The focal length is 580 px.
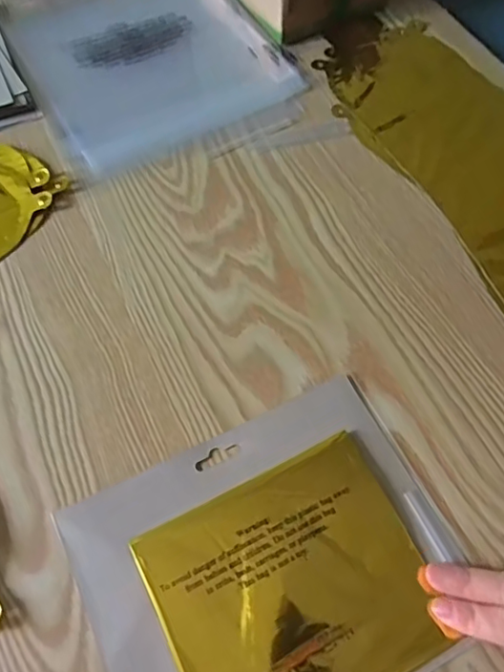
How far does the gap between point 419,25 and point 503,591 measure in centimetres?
51.0

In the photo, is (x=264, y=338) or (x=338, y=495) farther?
(x=264, y=338)

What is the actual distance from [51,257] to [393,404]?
26.6cm

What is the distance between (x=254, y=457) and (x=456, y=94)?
37.8 cm

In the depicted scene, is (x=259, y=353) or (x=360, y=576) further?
(x=259, y=353)

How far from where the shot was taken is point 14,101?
505mm

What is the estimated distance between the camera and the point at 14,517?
1.108ft

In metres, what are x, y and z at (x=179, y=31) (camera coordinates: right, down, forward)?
(-0.069, -0.296, 0.567)

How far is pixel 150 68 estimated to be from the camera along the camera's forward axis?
538mm

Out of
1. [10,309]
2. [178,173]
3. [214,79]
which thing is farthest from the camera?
[214,79]

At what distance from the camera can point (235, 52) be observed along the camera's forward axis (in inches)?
21.46

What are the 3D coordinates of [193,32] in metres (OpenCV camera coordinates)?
(-0.056, -0.292, 0.564)

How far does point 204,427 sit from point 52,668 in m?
0.149

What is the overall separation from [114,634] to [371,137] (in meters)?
0.407

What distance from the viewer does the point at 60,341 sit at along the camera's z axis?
39.7 centimetres

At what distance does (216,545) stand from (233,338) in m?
0.136

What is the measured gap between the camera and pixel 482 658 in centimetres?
29.2

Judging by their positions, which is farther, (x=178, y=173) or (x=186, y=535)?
(x=178, y=173)

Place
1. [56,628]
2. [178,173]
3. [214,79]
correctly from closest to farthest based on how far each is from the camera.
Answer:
[56,628] < [178,173] < [214,79]

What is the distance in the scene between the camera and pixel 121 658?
297mm

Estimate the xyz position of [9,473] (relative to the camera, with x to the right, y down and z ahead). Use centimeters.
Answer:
(-14.5, 8.3, 35.1)

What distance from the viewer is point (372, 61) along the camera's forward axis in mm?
543

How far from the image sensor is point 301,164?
0.474m
